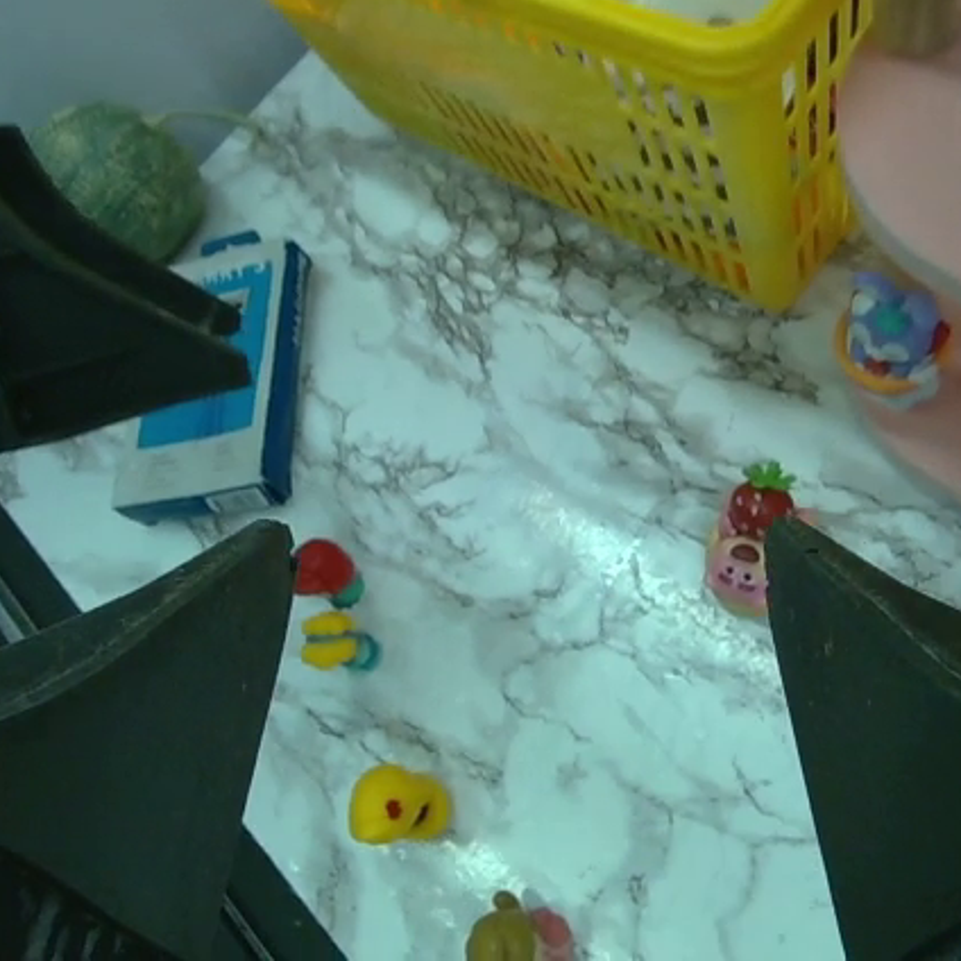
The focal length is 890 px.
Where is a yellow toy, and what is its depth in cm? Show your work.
Location: (397, 803)
Endpoints: (401, 769), (401, 839)
Span in the image = 839 - 769 = 70 px
True span: about 3.1 cm
Depth = focal length * true span / span in the image = 890 * 3.1 / 70 = 39.4 cm
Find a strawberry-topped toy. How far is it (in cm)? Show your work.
Location: (744, 554)
Endpoints: (723, 604), (785, 473)
Span in the image = sqrt((785 - 723)^2 + (604 - 473)^2) = 145 px
True span: about 7.2 cm
Depth = focal length * true span / span in the image = 890 * 7.2 / 145 = 44.2 cm
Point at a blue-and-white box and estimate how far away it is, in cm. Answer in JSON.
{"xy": [209, 456], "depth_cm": 56.8}
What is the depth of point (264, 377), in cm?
58.2
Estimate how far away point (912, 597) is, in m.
0.105
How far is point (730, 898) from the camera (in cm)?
40.2
